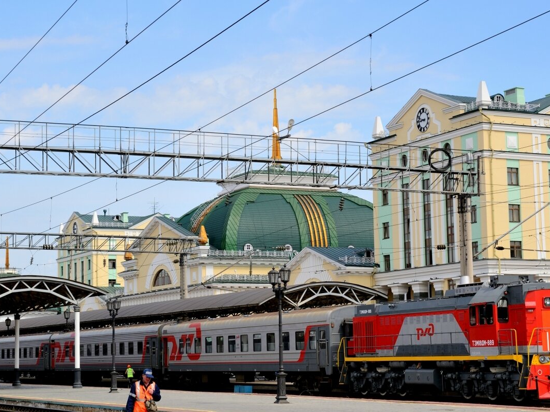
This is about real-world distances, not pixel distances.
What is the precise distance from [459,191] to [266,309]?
13.8 m

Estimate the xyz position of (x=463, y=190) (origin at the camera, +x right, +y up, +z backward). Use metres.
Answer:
(9.01, 0.73, -44.03)

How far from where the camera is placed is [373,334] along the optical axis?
36082 mm

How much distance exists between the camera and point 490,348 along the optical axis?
98.7 feet

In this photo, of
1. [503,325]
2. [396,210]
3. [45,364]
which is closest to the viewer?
[503,325]

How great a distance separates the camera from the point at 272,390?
1679 inches

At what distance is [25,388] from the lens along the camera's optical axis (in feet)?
166

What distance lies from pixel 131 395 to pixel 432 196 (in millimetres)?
57912

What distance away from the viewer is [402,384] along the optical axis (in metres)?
34.0

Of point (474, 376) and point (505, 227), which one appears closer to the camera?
point (474, 376)

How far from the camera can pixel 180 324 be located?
50.5 metres

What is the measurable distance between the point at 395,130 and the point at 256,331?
39361 millimetres

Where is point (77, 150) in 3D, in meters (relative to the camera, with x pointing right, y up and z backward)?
(-8.00, 2.24, -37.31)

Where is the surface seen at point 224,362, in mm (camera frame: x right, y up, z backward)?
(-2462, -7652, -44977)

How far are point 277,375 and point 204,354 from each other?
15.8 metres

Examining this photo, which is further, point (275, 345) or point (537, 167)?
point (537, 167)

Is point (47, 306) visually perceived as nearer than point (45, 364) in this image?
Yes

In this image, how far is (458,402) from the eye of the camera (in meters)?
28.9

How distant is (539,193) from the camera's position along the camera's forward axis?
70875 millimetres

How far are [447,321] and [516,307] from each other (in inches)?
128

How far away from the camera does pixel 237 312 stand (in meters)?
53.6

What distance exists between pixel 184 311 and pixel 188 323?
6.19m

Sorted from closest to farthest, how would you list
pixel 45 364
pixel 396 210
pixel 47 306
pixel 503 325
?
pixel 503 325
pixel 47 306
pixel 45 364
pixel 396 210
